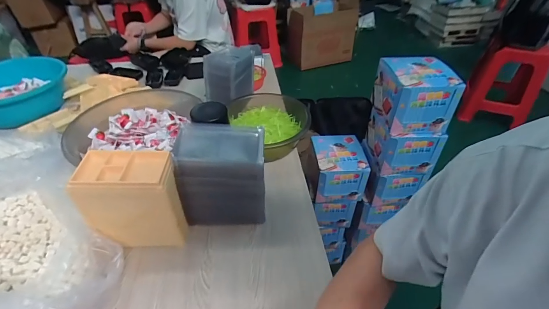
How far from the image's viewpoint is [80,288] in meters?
0.434

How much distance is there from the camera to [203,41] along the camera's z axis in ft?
5.717

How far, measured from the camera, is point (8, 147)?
61.0 centimetres

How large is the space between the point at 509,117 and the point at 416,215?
2.468m

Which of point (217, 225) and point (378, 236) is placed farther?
point (217, 225)

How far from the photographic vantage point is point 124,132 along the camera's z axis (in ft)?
2.300

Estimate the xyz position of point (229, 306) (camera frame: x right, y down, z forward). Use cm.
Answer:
(-6.8, 23.1, 45.7)

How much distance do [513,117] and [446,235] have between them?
253.8 cm

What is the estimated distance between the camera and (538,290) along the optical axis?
214 millimetres

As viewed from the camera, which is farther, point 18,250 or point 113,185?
point 18,250

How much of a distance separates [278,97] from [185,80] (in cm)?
40.6

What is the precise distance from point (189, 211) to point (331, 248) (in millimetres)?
732

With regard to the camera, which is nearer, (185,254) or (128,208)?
(128,208)

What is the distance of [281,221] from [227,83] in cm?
37.8

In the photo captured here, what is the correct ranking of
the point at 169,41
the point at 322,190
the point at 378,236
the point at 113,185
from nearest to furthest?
the point at 378,236 → the point at 113,185 → the point at 322,190 → the point at 169,41

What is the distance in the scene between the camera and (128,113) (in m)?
0.757

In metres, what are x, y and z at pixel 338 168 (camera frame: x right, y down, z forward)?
(0.184, 0.040, 0.864)

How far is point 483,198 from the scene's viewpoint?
254mm

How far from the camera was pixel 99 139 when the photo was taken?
692 mm

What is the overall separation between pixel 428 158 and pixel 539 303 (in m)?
0.656

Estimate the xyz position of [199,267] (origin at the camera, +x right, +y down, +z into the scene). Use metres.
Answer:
(-0.126, 0.189, 0.506)

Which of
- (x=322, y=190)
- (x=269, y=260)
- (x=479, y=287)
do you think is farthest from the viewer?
(x=322, y=190)

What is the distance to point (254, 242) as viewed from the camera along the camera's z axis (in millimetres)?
533
